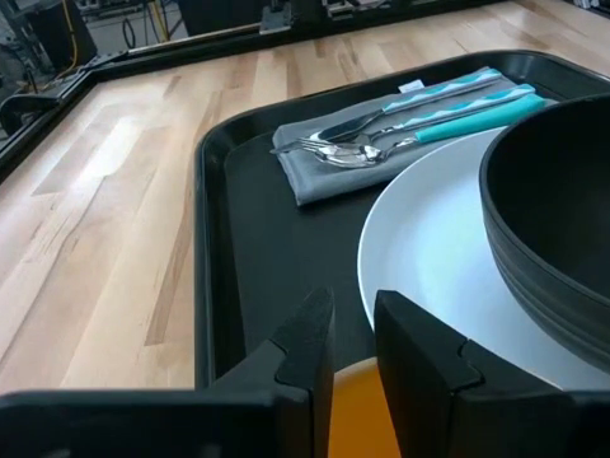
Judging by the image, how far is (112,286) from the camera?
0.244 metres

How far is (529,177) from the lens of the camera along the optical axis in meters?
0.198

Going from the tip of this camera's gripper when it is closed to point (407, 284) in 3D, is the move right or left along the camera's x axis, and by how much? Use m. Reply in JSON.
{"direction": "right", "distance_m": 0.035}

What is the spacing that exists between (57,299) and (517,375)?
25.6 centimetres

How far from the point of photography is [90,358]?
211mm

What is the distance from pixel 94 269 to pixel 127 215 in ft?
0.154

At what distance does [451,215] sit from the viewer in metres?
0.225

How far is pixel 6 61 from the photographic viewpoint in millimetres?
2890

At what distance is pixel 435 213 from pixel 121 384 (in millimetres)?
184

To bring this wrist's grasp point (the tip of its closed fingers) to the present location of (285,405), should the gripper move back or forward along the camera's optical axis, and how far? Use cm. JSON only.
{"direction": "back", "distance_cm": 7.0}

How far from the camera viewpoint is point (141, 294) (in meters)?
0.235

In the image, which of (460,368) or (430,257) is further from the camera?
(430,257)

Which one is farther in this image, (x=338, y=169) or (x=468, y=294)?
(x=338, y=169)

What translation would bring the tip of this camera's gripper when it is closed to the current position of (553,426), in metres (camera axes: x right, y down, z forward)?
(0.009, -0.002, -0.072)

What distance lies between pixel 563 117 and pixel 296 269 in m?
0.155

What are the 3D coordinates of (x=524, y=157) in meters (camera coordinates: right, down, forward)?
(0.105, -0.035, 0.194)

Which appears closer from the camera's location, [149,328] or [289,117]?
[149,328]

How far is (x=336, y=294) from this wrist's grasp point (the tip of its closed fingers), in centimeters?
10.2

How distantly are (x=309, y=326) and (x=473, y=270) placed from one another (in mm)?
141

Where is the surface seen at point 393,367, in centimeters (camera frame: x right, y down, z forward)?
(1.9, 2.9, 8.5)

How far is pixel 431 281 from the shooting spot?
0.196m

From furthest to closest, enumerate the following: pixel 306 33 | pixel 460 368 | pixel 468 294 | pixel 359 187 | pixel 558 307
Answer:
pixel 306 33 > pixel 359 187 > pixel 468 294 > pixel 558 307 > pixel 460 368

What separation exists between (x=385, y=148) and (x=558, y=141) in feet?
0.387

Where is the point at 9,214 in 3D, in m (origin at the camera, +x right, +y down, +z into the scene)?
(-0.224, -0.011, 0.316)

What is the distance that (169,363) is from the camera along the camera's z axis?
20.0 cm

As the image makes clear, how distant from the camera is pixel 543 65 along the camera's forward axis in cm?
34.5

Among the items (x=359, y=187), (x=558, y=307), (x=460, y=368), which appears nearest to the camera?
(x=460, y=368)
